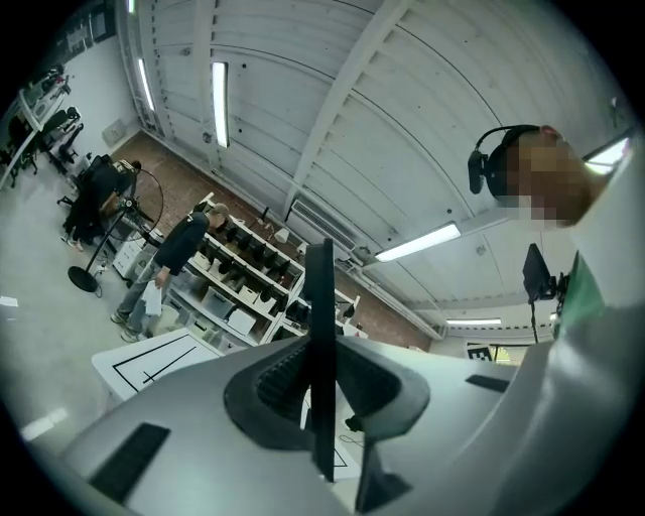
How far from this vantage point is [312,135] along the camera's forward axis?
1.427m

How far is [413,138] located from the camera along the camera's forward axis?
3.686ft

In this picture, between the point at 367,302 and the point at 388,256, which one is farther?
the point at 367,302

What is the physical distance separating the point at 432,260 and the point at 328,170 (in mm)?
2259

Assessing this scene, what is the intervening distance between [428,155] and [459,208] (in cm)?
73.7

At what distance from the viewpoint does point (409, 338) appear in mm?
3782

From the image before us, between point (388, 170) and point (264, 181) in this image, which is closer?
point (388, 170)

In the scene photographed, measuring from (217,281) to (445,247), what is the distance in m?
3.403

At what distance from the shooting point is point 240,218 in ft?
9.549

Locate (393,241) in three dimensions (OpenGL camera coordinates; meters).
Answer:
(1.256, 0.326, -2.489)

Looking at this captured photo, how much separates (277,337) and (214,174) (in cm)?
364.3

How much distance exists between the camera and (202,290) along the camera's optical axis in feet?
6.873

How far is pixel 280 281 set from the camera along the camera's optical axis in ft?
7.859

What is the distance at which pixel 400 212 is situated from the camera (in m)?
1.945

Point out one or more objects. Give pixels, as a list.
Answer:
- handset (320, 292)

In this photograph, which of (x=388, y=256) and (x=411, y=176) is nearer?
(x=411, y=176)

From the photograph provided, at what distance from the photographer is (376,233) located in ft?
8.381

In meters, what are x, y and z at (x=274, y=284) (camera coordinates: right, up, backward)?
(-0.689, -0.365, -2.173)
